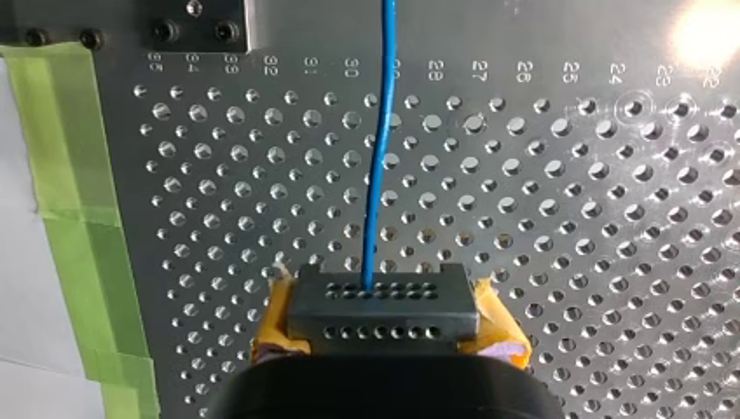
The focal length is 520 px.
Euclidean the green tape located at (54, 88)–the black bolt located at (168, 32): 77 mm
